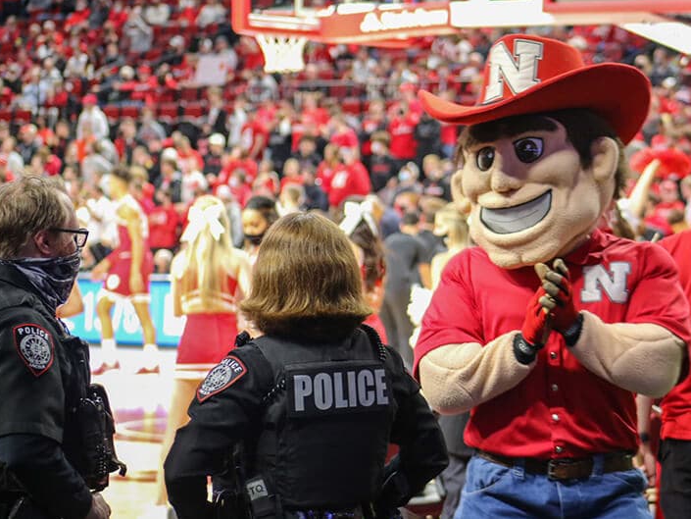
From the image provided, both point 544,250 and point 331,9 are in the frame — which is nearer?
point 544,250

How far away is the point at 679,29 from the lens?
709 centimetres

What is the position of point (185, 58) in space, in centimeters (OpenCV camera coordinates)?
(-306, -385, 2118)

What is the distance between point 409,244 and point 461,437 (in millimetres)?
3140

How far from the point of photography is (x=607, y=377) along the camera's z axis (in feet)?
9.32

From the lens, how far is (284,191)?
10.0m

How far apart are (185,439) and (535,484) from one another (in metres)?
0.95

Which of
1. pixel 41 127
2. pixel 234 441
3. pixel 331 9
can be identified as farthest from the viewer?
pixel 41 127

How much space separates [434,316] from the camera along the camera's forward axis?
3.06 metres

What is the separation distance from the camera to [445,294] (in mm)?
3070

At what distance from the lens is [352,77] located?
18468 mm

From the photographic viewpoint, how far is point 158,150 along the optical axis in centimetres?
1738

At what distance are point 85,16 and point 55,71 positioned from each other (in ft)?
9.98

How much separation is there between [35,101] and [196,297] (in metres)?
15.5

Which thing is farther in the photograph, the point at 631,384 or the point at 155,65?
the point at 155,65

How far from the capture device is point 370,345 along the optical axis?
273cm

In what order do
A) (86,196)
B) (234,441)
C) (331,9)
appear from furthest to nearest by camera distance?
(86,196) → (331,9) → (234,441)

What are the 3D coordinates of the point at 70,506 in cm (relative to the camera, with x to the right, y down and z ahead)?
(-67, 60, 269)

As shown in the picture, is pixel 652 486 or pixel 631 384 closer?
pixel 631 384

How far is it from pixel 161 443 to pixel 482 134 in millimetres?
5009

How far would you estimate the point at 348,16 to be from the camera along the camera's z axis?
33.4ft

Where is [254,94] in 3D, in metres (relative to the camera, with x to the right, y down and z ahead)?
(-1.51, -2.73, 18.34)

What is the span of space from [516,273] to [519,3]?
5.75 metres
